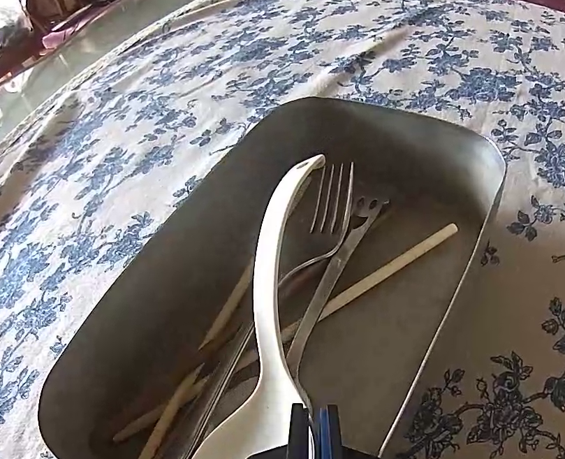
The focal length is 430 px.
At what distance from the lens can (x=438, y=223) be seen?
0.702 feet

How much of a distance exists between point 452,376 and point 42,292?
250mm

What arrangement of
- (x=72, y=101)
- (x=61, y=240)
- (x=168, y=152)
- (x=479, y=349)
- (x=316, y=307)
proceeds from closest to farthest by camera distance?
(x=479, y=349) < (x=316, y=307) < (x=61, y=240) < (x=168, y=152) < (x=72, y=101)

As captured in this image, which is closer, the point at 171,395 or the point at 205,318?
the point at 171,395

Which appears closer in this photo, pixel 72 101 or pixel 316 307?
pixel 316 307

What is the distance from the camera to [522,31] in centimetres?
38.1

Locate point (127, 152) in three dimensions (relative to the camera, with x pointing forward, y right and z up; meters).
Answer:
(0.337, -0.127, 0.067)

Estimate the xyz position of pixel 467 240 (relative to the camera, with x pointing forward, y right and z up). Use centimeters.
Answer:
(20.6, 9.4, -0.3)

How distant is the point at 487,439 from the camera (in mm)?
142

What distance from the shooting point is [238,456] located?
0.423ft

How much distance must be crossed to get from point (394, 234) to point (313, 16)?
1.195ft

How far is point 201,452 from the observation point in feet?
0.435

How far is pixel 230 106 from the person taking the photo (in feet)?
1.130

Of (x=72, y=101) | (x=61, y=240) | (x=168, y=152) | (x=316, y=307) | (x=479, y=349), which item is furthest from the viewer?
(x=72, y=101)

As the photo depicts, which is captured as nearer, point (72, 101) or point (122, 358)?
point (122, 358)

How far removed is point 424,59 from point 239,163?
238 millimetres

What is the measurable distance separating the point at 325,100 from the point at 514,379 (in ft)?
0.547

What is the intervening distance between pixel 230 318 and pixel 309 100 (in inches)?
4.77

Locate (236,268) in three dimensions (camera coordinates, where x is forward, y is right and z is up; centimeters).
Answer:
(22.4, -2.4, -2.0)

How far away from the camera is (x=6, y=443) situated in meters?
0.181

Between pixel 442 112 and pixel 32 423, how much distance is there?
330mm

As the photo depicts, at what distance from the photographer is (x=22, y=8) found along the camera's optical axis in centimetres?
137.0

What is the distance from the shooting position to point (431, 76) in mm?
330
